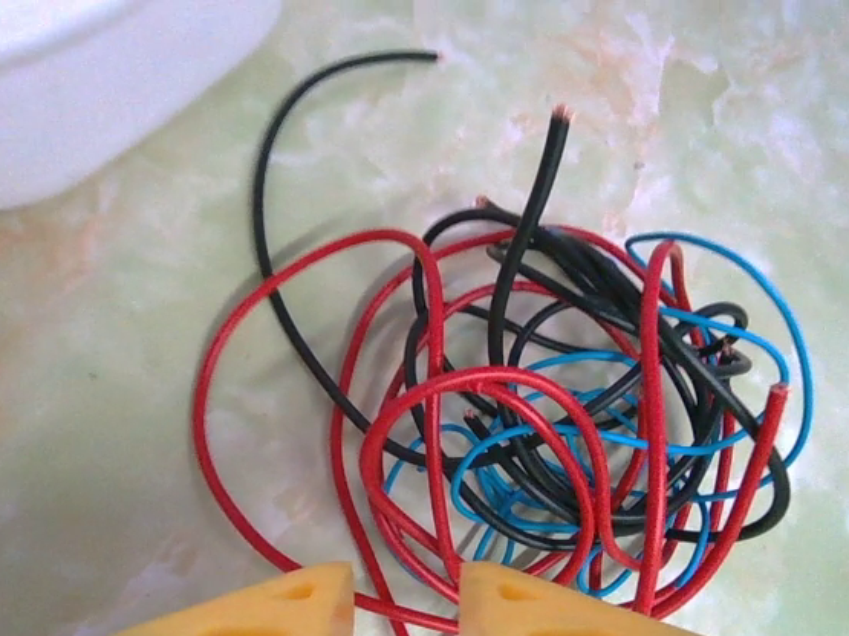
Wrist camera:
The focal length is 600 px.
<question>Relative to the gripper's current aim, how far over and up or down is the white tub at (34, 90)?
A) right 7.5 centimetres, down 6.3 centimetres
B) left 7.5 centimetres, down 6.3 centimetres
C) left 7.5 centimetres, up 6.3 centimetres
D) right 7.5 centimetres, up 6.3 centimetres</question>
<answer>C</answer>
